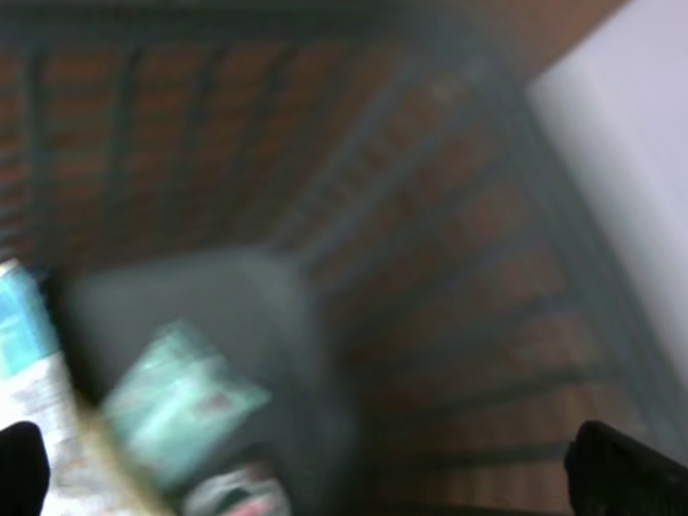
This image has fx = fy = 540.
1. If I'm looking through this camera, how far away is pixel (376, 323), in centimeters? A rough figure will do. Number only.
36
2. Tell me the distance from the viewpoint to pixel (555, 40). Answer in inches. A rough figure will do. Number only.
19
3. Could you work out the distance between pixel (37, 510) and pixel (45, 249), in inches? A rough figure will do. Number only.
10
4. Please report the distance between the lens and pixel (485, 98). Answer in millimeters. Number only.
256
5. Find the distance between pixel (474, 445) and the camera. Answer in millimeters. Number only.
307
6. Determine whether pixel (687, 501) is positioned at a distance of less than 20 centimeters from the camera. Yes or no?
Yes
